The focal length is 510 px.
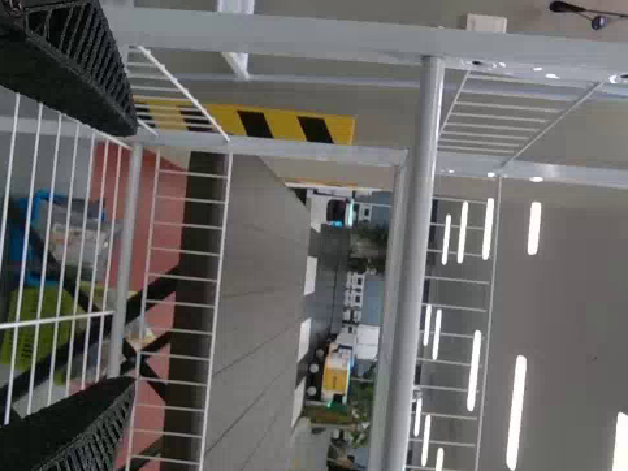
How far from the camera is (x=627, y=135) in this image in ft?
4.689

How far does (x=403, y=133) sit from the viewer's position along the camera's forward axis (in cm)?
153.1

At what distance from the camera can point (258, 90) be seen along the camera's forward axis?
160.3 cm

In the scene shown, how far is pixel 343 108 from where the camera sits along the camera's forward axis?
156.2 cm
